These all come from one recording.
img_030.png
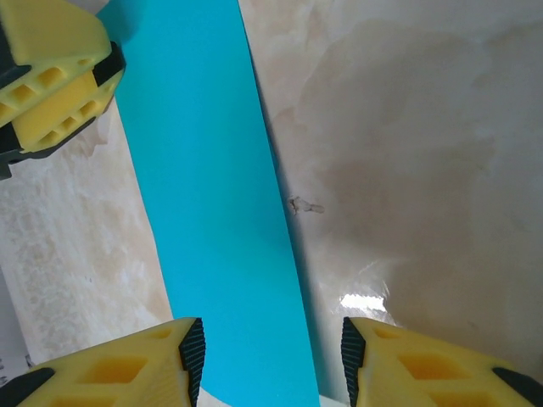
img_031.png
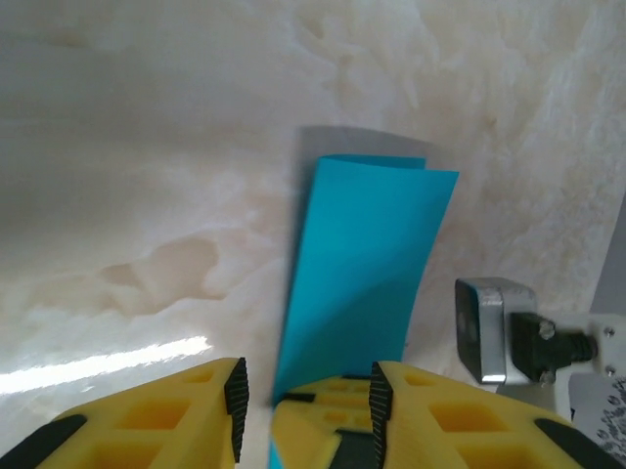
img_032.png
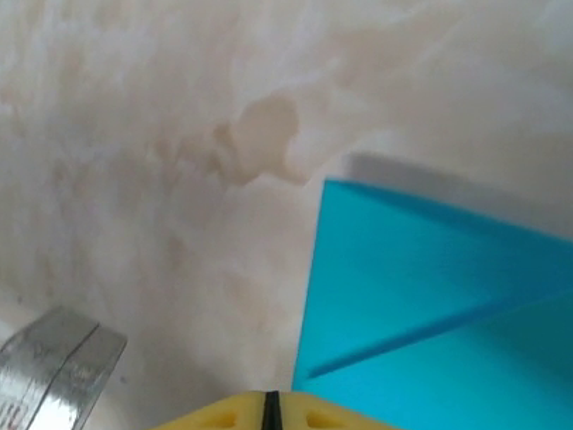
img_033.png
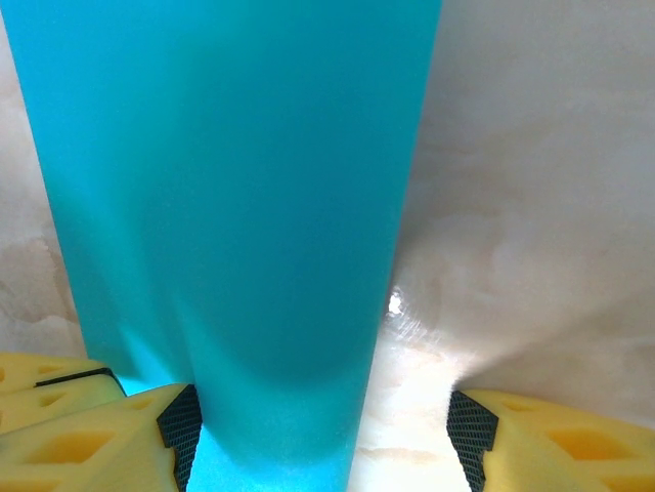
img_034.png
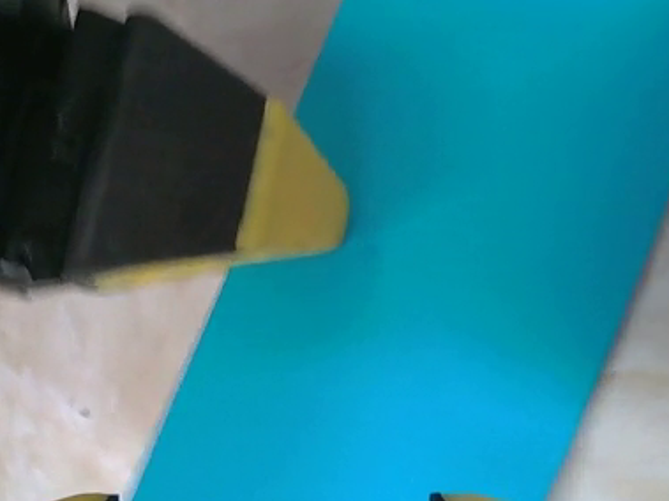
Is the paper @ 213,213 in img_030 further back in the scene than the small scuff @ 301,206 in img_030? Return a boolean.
True
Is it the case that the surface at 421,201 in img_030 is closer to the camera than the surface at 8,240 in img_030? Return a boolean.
True
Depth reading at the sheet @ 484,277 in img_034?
I'd say 18.3cm.
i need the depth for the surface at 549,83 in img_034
I'd estimate 18.6cm.
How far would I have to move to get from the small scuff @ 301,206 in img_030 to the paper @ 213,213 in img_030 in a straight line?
Roughly 4.6cm in a straight line.
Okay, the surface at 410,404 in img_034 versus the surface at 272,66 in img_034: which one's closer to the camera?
The surface at 410,404 in img_034 is nearer.
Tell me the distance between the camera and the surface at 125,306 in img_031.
Close to 13.0cm.
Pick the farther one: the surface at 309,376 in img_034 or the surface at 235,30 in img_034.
I'd go with the surface at 235,30 in img_034.
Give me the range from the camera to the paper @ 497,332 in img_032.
The camera is 11.7cm from the paper @ 497,332 in img_032.
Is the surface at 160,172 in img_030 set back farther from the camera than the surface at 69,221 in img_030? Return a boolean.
False
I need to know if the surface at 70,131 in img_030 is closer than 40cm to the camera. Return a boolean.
True
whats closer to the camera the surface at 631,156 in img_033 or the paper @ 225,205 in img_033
The nearer one is the surface at 631,156 in img_033.
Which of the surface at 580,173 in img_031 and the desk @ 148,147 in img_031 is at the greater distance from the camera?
It's the surface at 580,173 in img_031.
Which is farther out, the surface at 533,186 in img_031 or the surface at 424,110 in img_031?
The farther one is the surface at 533,186 in img_031.
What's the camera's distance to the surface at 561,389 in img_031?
Looks like 14.6cm.
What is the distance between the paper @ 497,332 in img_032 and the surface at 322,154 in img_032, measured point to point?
Looks like 6.7cm.
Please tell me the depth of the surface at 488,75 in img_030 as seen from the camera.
It's roughly 6.9cm from the lens.
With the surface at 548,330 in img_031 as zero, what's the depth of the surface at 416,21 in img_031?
The gap is 3.9cm.
